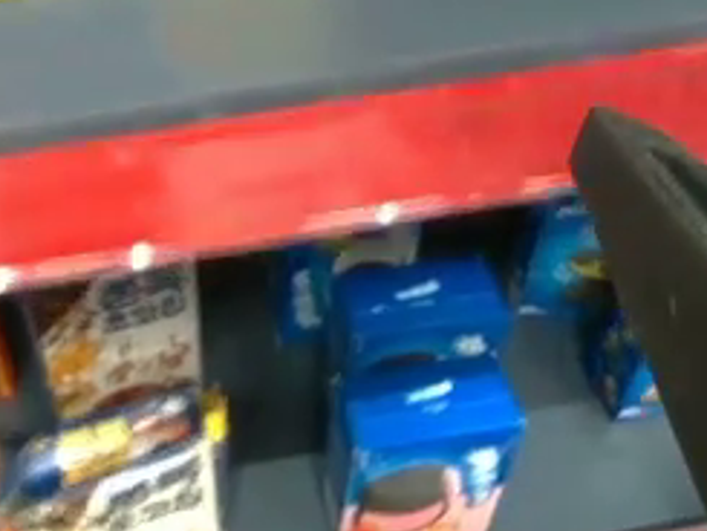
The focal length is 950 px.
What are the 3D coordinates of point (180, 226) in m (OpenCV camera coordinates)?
(-0.053, -0.012, 0.294)

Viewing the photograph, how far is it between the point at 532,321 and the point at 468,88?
1.571 ft

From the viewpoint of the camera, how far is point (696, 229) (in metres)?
0.107

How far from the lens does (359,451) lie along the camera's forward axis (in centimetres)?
55.5

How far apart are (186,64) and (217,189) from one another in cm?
4.2

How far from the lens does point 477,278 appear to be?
2.045 ft

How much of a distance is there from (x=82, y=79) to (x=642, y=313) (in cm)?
21.5

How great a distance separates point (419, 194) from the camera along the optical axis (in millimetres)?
317

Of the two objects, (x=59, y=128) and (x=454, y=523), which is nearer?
(x=59, y=128)

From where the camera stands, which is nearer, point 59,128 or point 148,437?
point 59,128

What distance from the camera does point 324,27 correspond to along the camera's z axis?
31.6 cm

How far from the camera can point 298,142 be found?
29.5 centimetres

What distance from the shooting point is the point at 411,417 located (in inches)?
22.15

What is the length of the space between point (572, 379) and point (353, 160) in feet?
1.545

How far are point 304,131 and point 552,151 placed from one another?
0.084 m

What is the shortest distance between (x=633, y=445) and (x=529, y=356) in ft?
0.286

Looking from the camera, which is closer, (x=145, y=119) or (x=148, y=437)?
(x=145, y=119)

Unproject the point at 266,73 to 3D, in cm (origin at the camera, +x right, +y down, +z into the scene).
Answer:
(-2.7, -6.0, 29.7)

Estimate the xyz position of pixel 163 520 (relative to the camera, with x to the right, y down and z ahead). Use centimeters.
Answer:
(-10.5, 14.1, 52.9)

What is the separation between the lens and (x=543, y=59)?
321mm

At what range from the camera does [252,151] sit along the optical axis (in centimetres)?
29.1
